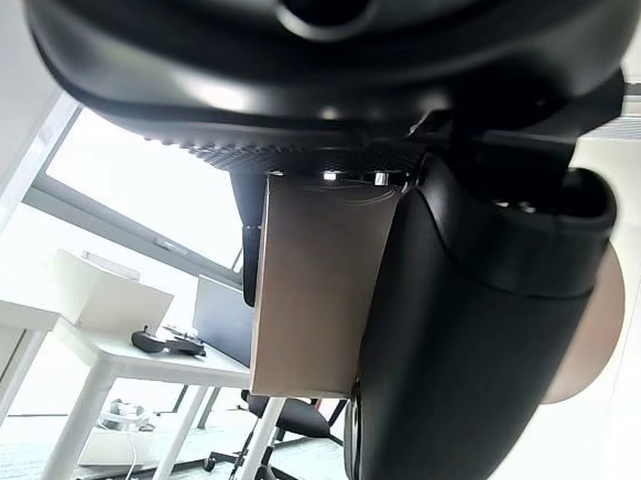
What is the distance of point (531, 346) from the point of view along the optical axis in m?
0.07

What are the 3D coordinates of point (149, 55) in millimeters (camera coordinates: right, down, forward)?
(-26, -28, 52)

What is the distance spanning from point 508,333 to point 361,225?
4.7 cm

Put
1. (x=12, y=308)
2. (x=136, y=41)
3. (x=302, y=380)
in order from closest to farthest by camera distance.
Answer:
1. (x=136, y=41)
2. (x=302, y=380)
3. (x=12, y=308)

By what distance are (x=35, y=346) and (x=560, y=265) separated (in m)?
0.84

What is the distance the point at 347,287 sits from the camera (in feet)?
0.32

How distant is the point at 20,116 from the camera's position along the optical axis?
93.6 centimetres

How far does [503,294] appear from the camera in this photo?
6.1cm

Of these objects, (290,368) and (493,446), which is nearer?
(493,446)

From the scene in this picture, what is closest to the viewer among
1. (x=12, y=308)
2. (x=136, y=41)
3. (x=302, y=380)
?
(x=136, y=41)

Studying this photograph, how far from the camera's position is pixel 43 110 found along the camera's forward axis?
97.1 cm

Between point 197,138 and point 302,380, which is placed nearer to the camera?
point 197,138

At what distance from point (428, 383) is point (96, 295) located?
0.91m

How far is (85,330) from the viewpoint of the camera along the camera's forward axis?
787mm

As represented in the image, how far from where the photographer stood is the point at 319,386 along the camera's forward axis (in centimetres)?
9.5

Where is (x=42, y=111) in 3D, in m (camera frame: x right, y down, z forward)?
(-0.775, -0.358, 0.969)

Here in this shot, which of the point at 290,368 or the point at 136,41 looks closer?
the point at 136,41

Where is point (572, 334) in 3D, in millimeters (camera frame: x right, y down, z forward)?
(51, 19, 64)

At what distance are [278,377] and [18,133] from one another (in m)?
1.22

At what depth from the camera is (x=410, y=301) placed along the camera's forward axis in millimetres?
71

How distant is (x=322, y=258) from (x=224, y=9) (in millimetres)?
64

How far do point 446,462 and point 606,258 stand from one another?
0.224 ft

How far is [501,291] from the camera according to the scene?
61 millimetres
